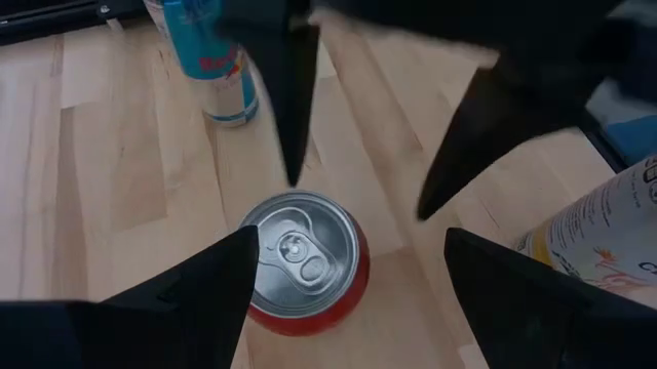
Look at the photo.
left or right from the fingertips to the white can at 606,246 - right
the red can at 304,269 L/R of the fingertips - left
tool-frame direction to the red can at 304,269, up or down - down
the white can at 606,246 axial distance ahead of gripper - 2.1 in
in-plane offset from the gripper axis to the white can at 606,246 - right: 5.2 in / down: 1.2 in
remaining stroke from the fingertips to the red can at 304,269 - 0.9 in
